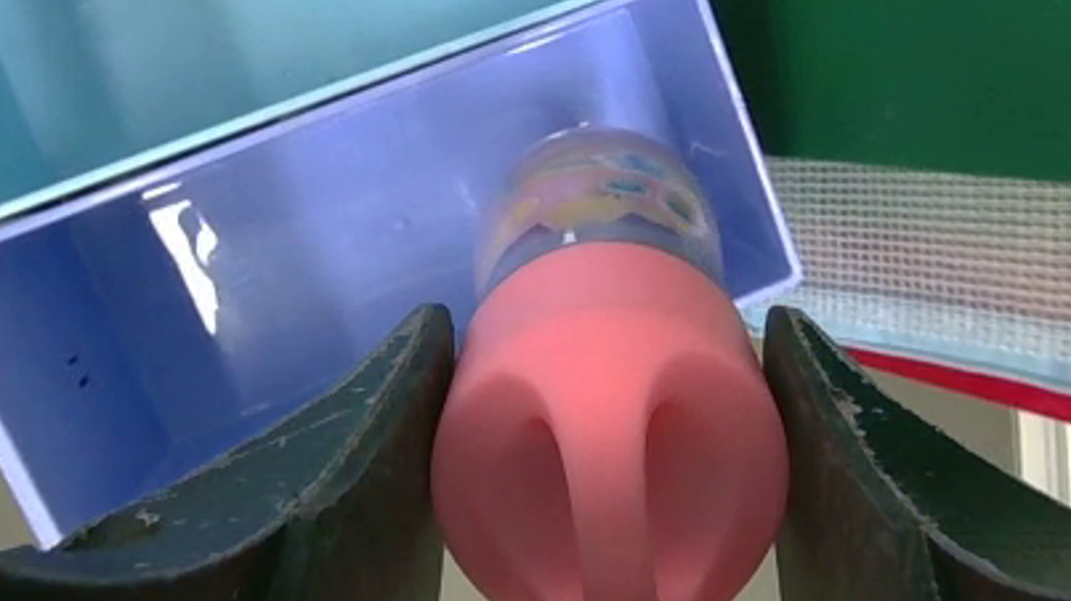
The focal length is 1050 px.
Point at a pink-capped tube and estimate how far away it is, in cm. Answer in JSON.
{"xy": [607, 461], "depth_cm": 10.8}
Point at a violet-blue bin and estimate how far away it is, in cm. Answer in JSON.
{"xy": [277, 291], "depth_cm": 28.1}
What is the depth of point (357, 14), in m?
0.279
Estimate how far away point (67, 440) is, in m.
0.225
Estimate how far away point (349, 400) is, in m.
0.106
